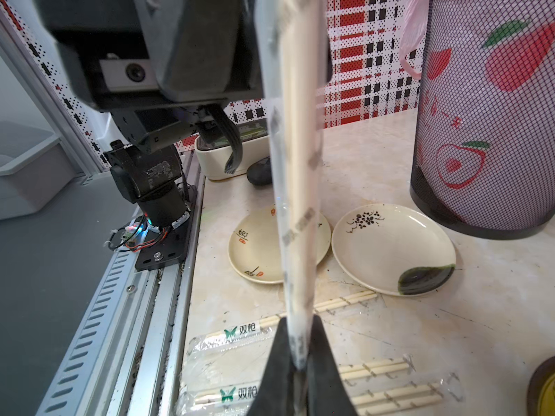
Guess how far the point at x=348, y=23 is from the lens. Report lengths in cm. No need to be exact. 59
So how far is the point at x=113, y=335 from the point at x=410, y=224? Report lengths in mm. 407
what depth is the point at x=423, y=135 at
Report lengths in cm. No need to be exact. 32
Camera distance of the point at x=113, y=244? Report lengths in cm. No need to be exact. 42
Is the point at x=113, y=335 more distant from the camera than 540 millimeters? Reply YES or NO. NO
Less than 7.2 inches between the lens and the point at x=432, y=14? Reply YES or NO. NO
